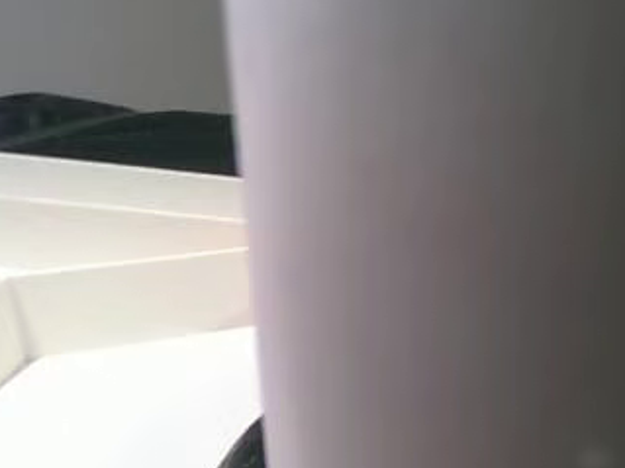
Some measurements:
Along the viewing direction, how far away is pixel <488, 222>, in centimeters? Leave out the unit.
5.4
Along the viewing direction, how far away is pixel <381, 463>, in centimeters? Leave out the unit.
6.1
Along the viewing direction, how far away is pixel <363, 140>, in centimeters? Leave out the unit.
5.7
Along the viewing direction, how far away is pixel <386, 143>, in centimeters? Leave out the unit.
5.7
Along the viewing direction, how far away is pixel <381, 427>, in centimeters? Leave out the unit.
6.1
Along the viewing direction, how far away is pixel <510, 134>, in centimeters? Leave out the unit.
5.3
